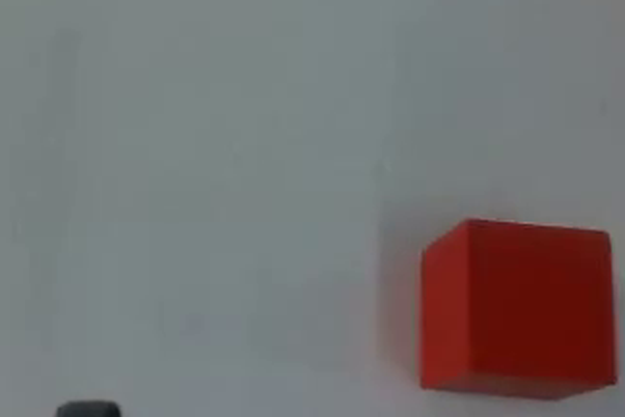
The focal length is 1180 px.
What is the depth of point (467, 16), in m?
0.46
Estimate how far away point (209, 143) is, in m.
0.43
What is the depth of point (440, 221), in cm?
42.8
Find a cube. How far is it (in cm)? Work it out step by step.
Pixel: (516, 307)
Opposite edges: (417, 308), (614, 308)
Size in pixels = 614 - 417 = 197 px
Real size ≈ 6.7 cm
Depth = focal length × real size / size in pixels = 1180 × 6.7 / 197 = 40.1 cm
